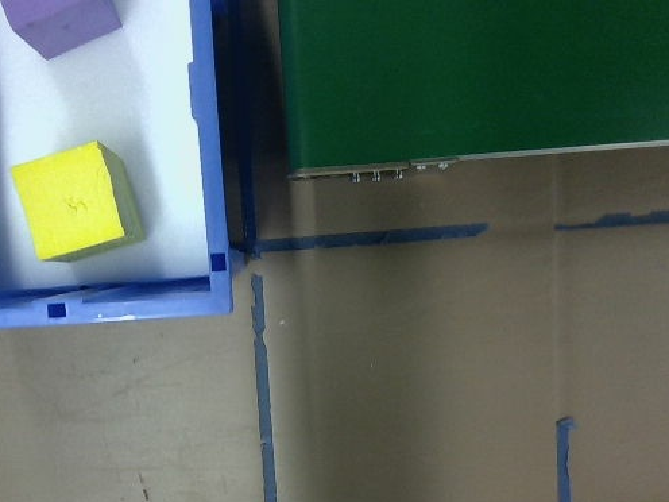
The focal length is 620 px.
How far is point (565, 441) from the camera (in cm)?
46.8
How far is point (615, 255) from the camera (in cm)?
45.3
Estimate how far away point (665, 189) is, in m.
0.446
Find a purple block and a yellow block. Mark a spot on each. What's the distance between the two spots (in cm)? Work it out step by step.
Purple block: at (53, 26), depth ≈ 41.1 cm
Yellow block: at (77, 199), depth ≈ 40.6 cm
Gap in the image plane ≈ 11.7 cm
Depth gap = 41.1 - 40.6 = 0.5 cm
Distance = sqrt(gap in the image plane^2 + depth gap^2) = sqrt(11.7^2 + 0.5^2) = 11.7 cm
